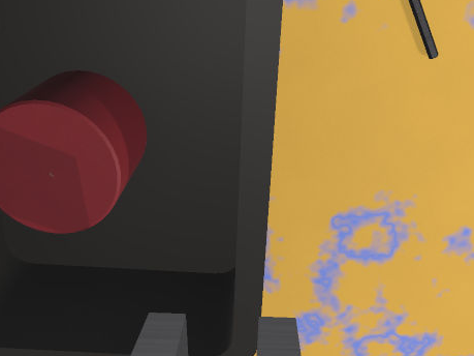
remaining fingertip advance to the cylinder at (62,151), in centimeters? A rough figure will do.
I'd say 3 cm.
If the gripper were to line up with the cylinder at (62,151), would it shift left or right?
Hmm, left.
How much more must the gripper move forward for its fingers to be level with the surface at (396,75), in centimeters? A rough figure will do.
Close to 7 cm.
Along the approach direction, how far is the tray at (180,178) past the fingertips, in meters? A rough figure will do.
I'd say 0.07 m.
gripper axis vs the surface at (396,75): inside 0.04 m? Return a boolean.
false
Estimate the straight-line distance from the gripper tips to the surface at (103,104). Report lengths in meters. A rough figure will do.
Estimated at 0.07 m.
